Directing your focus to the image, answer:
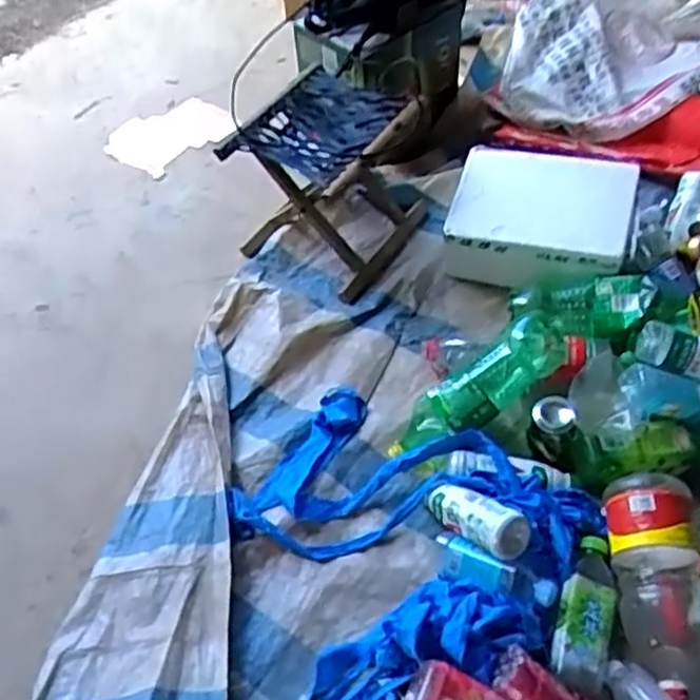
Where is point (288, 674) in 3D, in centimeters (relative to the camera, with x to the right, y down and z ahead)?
(-8.9, 46.6, 107.3)

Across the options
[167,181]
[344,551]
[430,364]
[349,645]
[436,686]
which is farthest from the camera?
[167,181]

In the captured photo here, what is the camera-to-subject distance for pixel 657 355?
4.046ft

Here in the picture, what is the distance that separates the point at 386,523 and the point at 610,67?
4.385 ft

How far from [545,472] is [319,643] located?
1.455 feet

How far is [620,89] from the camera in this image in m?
1.836

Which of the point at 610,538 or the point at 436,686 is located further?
the point at 610,538

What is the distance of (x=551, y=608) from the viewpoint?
3.460 ft

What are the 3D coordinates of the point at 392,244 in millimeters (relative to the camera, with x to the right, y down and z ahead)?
(94, -232, 1639)

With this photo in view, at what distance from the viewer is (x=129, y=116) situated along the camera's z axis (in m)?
2.104

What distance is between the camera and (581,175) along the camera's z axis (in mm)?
1464

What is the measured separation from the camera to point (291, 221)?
5.447ft

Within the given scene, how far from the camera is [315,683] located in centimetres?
104.7

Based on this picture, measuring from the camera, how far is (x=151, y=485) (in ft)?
4.153

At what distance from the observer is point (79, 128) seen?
2.113 metres

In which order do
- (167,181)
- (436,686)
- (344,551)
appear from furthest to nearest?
(167,181), (344,551), (436,686)

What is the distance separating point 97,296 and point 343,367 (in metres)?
0.605

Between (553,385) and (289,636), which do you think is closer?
(289,636)

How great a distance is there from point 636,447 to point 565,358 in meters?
0.188

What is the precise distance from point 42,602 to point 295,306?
0.709m

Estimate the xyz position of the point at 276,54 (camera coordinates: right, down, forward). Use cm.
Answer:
(-21.7, -87.7, 221.6)

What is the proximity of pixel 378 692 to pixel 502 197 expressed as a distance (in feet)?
3.076

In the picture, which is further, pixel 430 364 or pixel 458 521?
pixel 430 364
